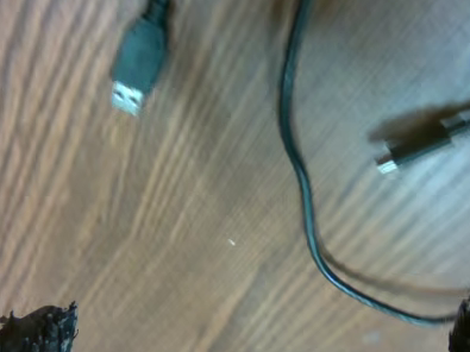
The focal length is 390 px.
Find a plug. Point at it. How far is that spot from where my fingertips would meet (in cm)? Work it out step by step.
Where the fingertips would meet: at (264, 327), depth ≈ 9.5 cm
Plug: at (143, 52), depth ≈ 14.3 cm
Forward = object depth - fingertip depth = 14.3 - 9.5 = 4.8 cm
Right of the fingertips ≈ -4.5 cm
Down from the fingertips ≈ -8.5 cm
Straight-line distance = √(forward² + right² + down²) = √(4.8² + (-4.5)² + (-8.5)²) = 10.7 cm
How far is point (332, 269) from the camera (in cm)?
21.3
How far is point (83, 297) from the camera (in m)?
0.258
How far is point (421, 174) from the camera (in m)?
0.169
